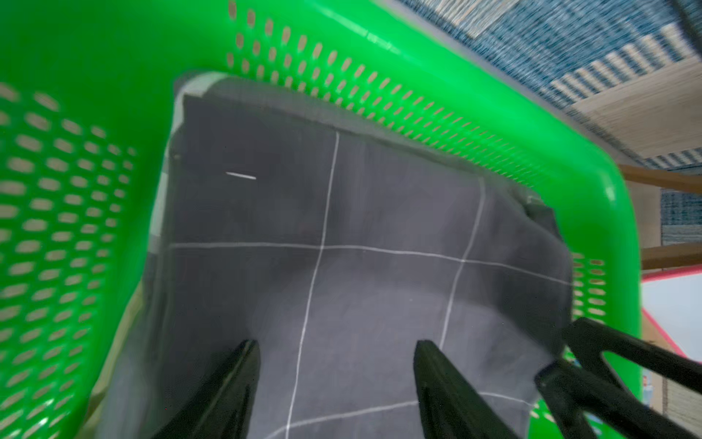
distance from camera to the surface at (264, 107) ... 11.4 cm
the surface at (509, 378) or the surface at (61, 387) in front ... the surface at (61, 387)
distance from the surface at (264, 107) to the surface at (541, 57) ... 35.1 cm
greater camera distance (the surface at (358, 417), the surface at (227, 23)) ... the surface at (358, 417)
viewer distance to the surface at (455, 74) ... 11.5 cm
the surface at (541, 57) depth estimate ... 29.1 cm
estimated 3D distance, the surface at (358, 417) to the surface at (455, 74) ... 17.0 cm
